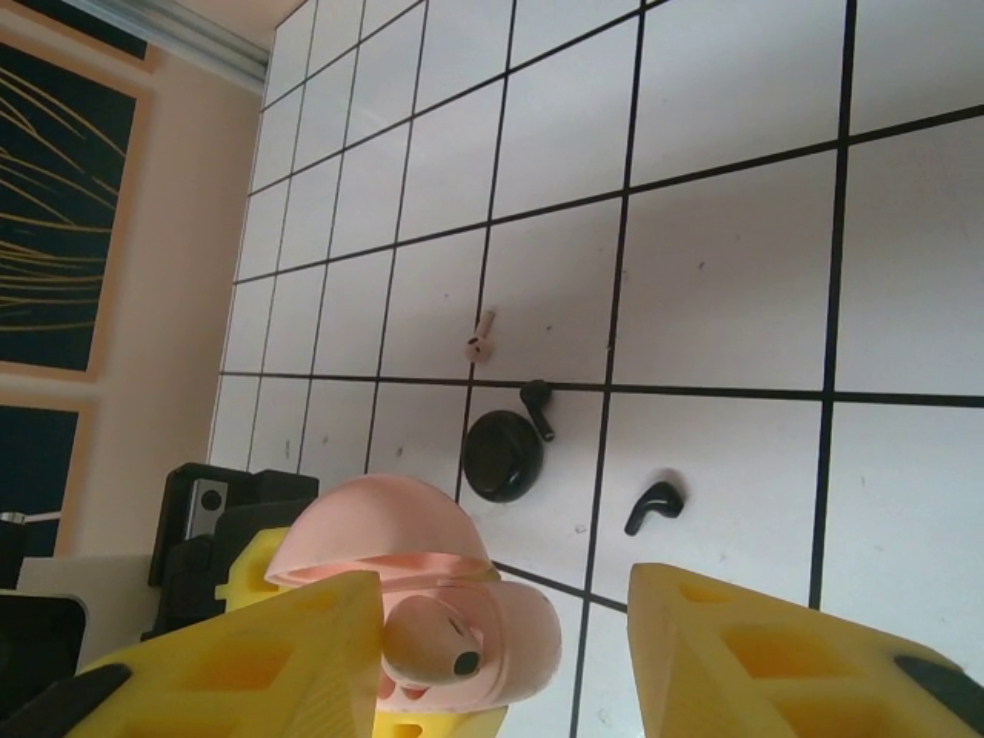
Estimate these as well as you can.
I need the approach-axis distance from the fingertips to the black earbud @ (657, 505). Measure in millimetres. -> Estimated 142 millimetres.
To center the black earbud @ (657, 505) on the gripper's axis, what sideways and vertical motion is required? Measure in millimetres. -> It's 69 millimetres to the right and 95 millimetres down in the gripper's frame.
